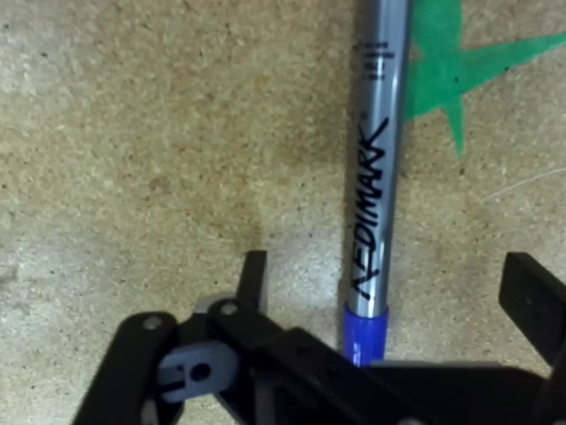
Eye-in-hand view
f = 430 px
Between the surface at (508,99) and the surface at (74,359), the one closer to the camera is the surface at (508,99).
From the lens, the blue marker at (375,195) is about 0.15 m away.
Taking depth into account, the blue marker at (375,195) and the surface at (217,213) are 0.06 m apart.
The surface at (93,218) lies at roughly 0.16 m from the camera.
